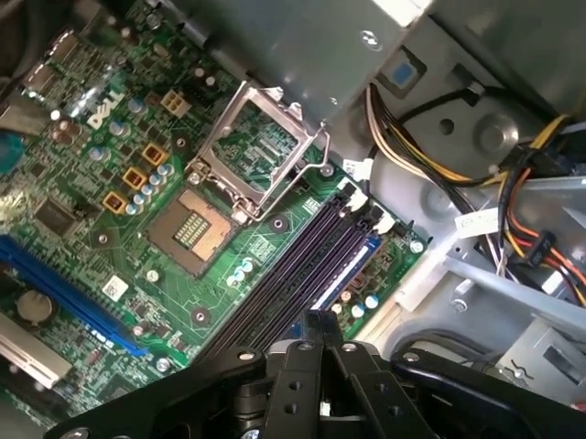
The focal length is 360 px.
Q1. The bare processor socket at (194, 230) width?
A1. around 0.041 metres

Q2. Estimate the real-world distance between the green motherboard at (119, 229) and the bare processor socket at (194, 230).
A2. around 0.045 metres

